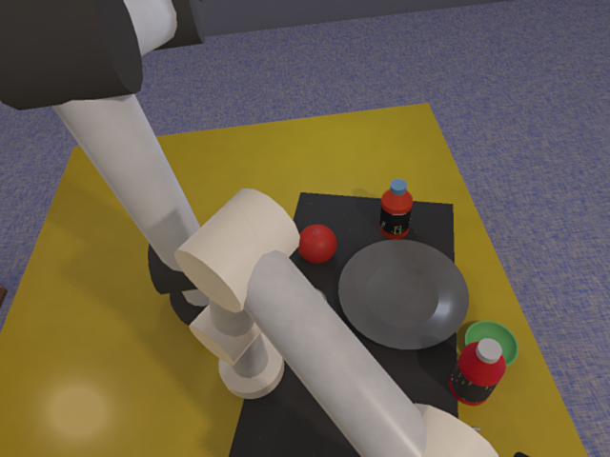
camera to the plate near <403, 294> distance pls 79.9 cm.
How distant is the spot at <357, 296> from the spot at <63, 63>? Around 58.5 cm, point to point.
How far away from the viewer does the spot at <459, 46> sit? Maybe 245.7 cm.
How much distance separates the camera from the bottle near <396, 210>? Close to 82.1 cm.
Roughly how far is the bottle near <396, 210> from the spot at <416, 318> in the actual scene? Best guess: 19.9 cm.
